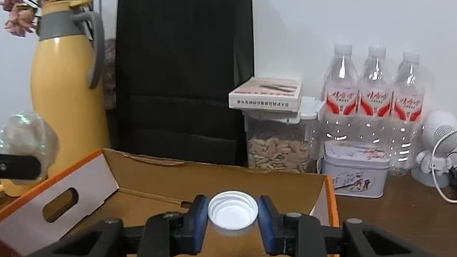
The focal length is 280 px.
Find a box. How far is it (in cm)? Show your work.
Position in the image: (274, 94)
Edges: (231, 91), (300, 95)
Apparent size = √((300 − 231)² + (95 − 91)²) = 69 px
True size ≈ 10.0 cm
Distance from the camera = focal length × true size ÷ apparent size = 280 × 10.0 ÷ 69 = 40.6 cm
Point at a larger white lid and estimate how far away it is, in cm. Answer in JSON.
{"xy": [349, 154], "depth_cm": 40.1}
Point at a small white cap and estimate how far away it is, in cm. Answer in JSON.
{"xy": [226, 215], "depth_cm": 11.9}
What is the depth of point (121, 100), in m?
0.520
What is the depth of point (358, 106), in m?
0.447
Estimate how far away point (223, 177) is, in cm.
35.4
